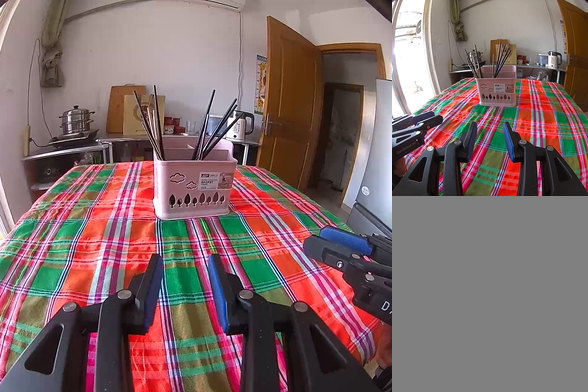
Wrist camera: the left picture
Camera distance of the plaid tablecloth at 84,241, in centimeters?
24.3 cm.
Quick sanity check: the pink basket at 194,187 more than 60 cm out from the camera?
Nope.
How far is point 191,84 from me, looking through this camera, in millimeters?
Approximately 1469 mm.
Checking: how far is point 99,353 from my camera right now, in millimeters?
About 36 mm.
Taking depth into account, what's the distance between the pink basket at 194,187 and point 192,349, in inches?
Around 9.9 in.
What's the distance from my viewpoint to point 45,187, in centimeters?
Estimated at 107.0 cm.
